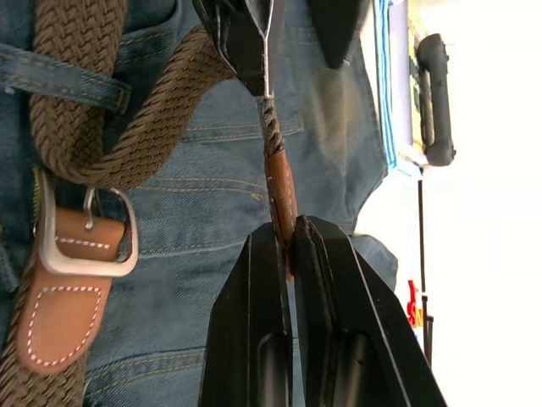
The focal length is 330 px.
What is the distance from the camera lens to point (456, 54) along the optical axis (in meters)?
0.635

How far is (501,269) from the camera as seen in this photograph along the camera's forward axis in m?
0.578

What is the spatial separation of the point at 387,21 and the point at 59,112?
546mm

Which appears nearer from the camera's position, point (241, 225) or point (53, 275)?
point (53, 275)

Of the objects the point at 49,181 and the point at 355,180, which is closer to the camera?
the point at 49,181

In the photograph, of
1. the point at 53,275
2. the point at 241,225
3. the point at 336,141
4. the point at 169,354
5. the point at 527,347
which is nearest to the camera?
the point at 53,275

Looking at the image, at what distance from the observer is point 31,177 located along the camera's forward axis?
0.392 ft

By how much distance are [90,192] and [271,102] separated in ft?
0.278

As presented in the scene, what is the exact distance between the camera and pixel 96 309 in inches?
4.85

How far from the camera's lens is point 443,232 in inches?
24.99

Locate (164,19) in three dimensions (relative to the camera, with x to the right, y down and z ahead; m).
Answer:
(-0.055, -0.095, 0.171)

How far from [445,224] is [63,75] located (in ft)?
2.173

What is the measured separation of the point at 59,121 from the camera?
0.396 feet

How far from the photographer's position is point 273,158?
0.087 metres

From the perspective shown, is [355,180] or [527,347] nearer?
[355,180]

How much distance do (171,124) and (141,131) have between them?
13 mm

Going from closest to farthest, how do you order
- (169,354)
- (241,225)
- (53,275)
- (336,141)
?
1. (53,275)
2. (169,354)
3. (241,225)
4. (336,141)

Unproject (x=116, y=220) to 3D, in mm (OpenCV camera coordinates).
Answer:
(-61, 7, 131)

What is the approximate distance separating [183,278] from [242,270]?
4.84 inches

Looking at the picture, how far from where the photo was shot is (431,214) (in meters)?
0.648

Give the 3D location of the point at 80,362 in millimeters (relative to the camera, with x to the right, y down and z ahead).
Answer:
(-70, 59, 121)

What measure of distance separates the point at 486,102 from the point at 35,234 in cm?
70.9

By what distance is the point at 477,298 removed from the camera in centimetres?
59.8
